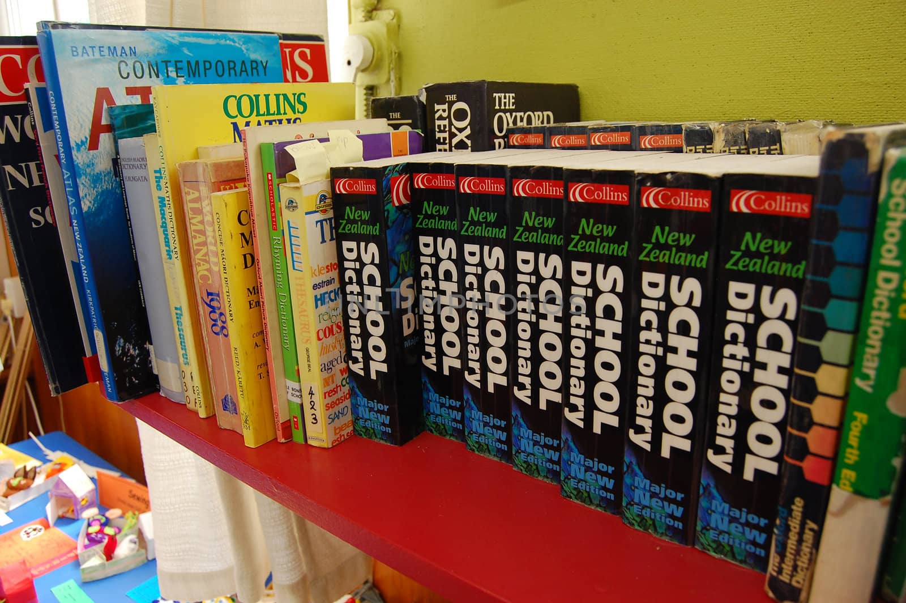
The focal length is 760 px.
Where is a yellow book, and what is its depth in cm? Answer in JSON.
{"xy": [224, 127], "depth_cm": 53.0}
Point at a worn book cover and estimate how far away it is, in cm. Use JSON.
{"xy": [753, 353], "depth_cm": 34.8}
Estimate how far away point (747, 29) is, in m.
0.509
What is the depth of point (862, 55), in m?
0.470
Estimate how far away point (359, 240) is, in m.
0.464
